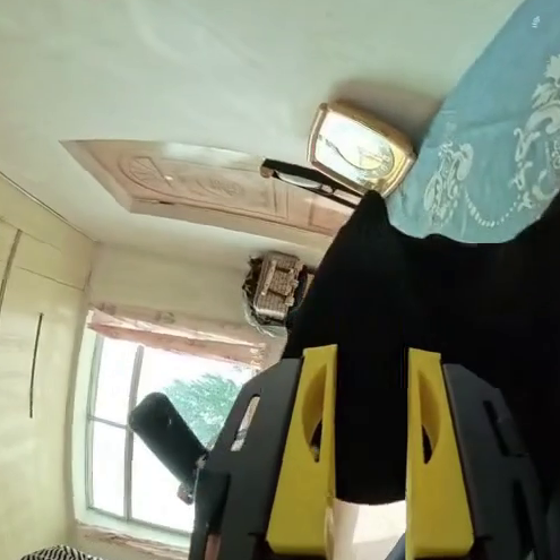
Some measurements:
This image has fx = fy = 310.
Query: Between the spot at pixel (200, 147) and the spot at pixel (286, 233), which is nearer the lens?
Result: The spot at pixel (200, 147)
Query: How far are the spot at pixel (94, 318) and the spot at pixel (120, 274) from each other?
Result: 55 cm
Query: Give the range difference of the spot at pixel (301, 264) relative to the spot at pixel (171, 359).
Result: -81 cm
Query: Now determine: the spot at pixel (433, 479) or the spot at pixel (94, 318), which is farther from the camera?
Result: The spot at pixel (94, 318)
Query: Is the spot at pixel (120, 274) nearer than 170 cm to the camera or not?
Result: Nope
